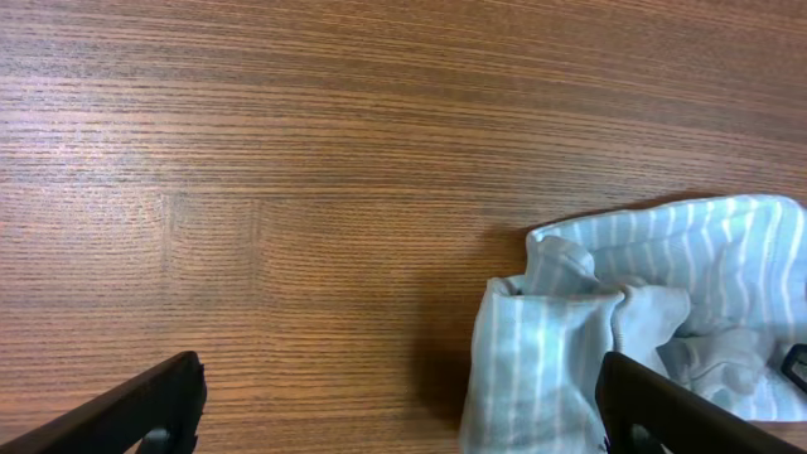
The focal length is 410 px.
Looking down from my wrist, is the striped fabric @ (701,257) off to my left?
nope
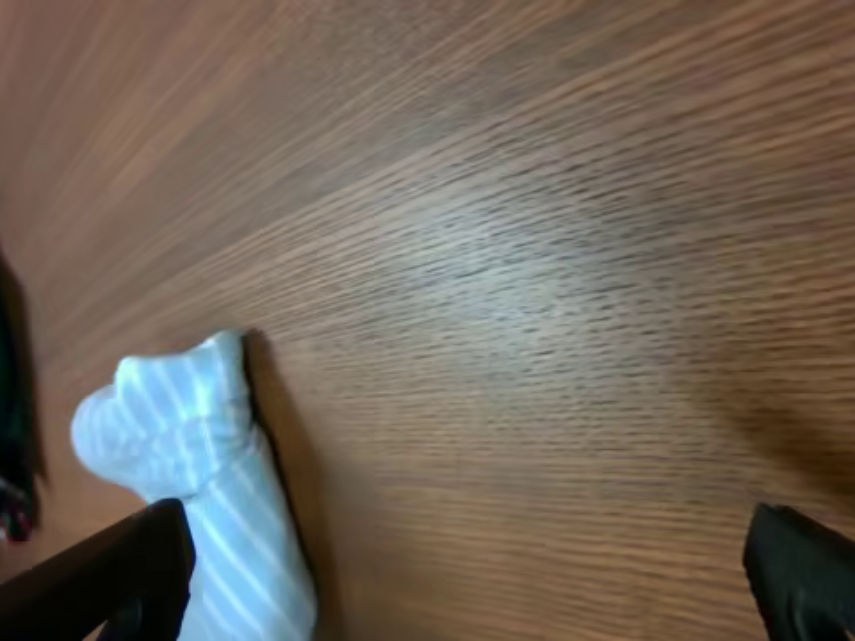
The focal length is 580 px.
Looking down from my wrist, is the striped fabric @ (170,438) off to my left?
yep
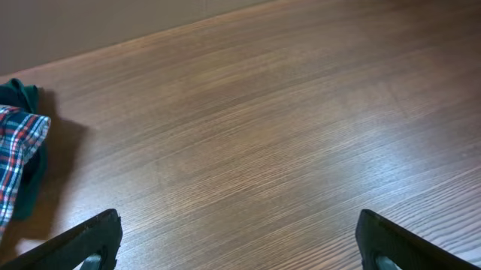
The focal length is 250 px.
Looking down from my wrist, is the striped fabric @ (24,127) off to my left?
yep
